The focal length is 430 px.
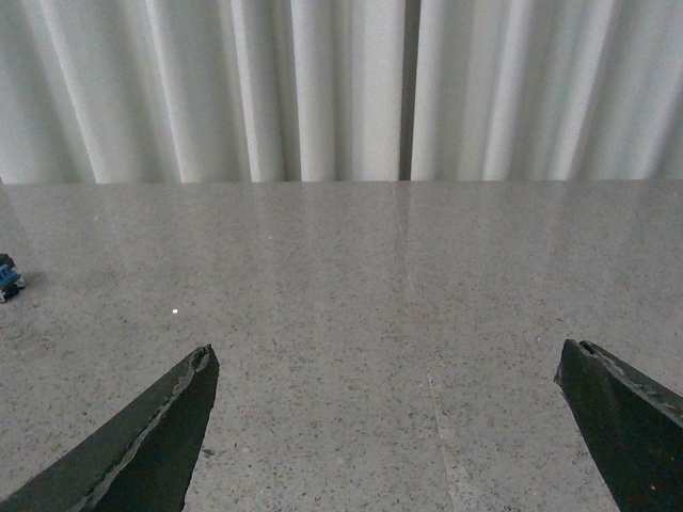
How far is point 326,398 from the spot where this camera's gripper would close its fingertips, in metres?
0.21

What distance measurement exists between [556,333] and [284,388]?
226 mm

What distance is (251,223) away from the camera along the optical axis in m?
0.54

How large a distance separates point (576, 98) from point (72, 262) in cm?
70.6

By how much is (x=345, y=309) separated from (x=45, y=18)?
1.889 ft

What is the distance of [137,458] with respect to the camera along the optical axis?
0.221 feet

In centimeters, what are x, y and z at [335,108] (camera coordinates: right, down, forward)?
(-1.0, -23.6, 65.6)

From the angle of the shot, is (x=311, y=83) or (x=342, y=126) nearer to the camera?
(x=311, y=83)

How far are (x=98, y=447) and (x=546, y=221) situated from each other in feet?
1.86

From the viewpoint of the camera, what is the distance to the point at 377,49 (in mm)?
597

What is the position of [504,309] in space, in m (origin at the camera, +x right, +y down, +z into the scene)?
(0.145, 0.044, 0.379)

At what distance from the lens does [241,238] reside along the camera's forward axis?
506 mm

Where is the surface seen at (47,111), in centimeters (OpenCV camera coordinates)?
(-46.3, -23.5, 66.1)

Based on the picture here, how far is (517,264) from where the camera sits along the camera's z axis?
0.45 meters

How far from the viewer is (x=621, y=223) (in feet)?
1.74

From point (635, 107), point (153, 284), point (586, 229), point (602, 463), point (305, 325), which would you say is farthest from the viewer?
point (635, 107)

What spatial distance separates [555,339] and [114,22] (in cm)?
68.7

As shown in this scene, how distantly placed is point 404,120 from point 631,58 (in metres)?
0.33

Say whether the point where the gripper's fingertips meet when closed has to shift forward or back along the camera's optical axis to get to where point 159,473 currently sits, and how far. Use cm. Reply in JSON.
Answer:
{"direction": "back", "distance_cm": 2.6}

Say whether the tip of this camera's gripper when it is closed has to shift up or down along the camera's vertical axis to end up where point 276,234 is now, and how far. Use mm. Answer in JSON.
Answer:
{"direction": "up", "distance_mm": 55}

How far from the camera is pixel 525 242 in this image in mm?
488

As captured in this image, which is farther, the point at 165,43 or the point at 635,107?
the point at 635,107

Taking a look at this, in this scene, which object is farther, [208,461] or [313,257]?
[313,257]

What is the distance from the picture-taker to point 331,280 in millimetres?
424

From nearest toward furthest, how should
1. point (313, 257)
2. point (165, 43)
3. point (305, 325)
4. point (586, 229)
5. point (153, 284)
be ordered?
point (305, 325)
point (153, 284)
point (313, 257)
point (586, 229)
point (165, 43)

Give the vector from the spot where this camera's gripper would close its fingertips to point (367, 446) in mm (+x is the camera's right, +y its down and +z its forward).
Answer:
(8, 92, 160)

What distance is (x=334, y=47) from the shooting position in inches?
24.10
